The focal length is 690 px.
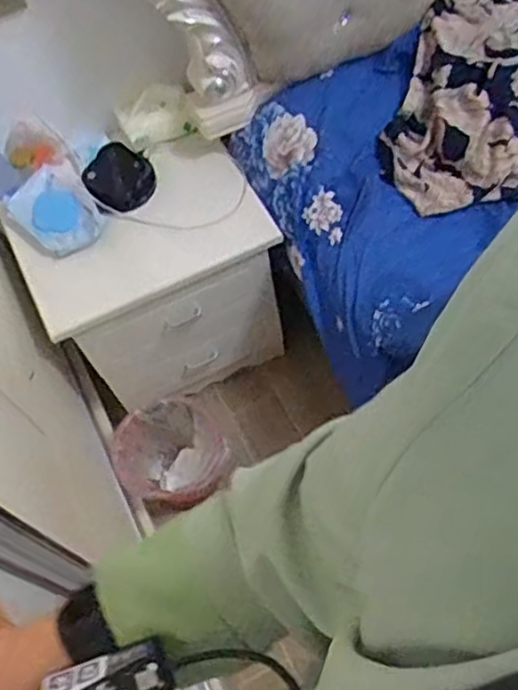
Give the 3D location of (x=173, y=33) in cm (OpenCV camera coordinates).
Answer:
(-14.1, -52.3, 122.5)

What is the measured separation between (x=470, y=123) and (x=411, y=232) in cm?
22.1

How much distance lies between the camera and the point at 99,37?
1267 millimetres

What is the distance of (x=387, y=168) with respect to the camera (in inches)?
50.78

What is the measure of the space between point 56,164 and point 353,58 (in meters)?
0.633

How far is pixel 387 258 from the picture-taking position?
1.234 metres

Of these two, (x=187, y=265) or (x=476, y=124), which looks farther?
(x=187, y=265)

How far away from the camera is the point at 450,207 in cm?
125.6

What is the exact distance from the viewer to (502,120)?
4.016 ft

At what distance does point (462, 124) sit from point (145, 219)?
62.5 cm

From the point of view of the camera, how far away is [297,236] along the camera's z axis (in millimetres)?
1320

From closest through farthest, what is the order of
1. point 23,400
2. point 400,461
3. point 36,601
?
point 400,461
point 36,601
point 23,400

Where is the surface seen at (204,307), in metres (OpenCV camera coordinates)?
(-0.106, -0.073, 1.396)

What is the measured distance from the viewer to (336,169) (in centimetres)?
130.9

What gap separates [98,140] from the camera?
1.460 metres

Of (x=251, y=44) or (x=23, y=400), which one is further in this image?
(x=251, y=44)

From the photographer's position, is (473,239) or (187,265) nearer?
(473,239)

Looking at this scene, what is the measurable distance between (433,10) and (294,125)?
33.5cm

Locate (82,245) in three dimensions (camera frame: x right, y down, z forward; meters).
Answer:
(-0.326, -0.181, 1.334)

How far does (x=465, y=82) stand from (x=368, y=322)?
1.560 ft

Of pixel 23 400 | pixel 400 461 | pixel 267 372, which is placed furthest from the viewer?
pixel 267 372

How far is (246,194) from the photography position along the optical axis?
1396 mm

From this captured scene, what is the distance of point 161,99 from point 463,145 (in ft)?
1.906
